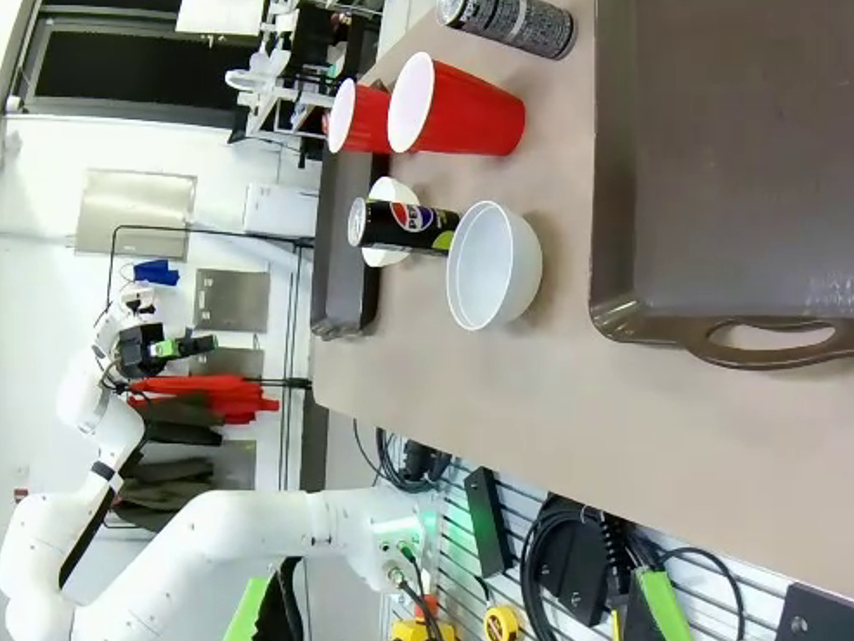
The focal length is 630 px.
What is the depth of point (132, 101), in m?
3.30
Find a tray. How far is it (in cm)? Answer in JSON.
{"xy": [795, 144], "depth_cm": 29.5}
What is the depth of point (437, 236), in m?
0.64
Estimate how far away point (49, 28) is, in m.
2.90
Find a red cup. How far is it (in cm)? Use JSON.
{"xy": [449, 111], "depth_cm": 50.9}
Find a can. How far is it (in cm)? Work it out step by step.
Location: (383, 224)
Endpoints: (401, 248), (405, 204)
Size in pixels = sqrt((405 - 401)^2 + (248 - 204)^2) = 44 px
Actual size: about 4.5 cm
Distance from the camera = focal length * actual size / size in pixels = 630 * 4.5 / 44 = 64.4 cm
